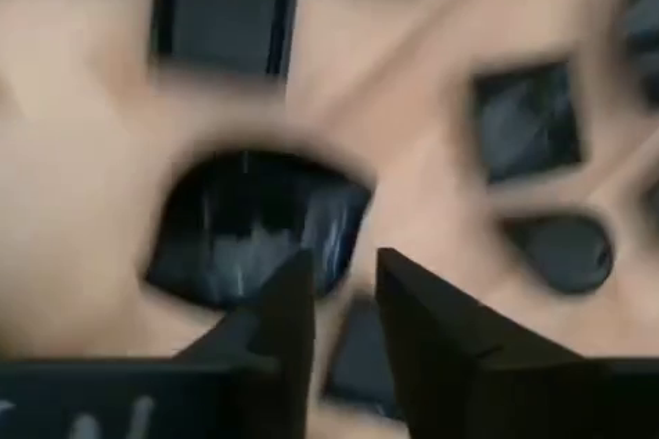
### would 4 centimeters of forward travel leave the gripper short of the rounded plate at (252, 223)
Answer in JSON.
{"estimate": true}

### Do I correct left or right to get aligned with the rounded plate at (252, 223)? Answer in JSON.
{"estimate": "left"}

